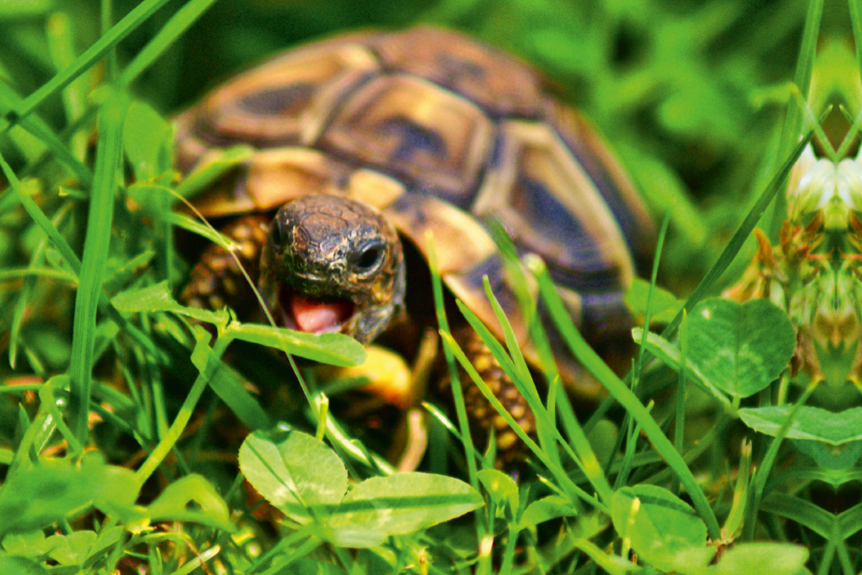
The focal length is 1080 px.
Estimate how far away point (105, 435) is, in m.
0.186
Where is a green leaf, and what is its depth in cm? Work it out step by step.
Position in the image: (397, 507)
Edge pixels: (326, 523), (477, 492)
Size in pixels = √((477 − 326)² + (523 − 492)²) = 154 px
Real size ≈ 2.2 cm
Distance = focal length × real size ÷ size in pixels = 1080 × 2.2 ÷ 154 = 15.4 cm
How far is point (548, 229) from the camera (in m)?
0.236
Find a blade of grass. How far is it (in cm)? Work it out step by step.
Position in the image: (94, 257)
Edge pixels: (81, 444), (115, 94)
Size in pixels = √((115 − 81)² + (444 − 94)²) = 352 px
Real size ≈ 5.3 cm
Distance = focal length × real size ÷ size in pixels = 1080 × 5.3 ÷ 352 = 16.3 cm
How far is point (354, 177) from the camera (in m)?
0.226
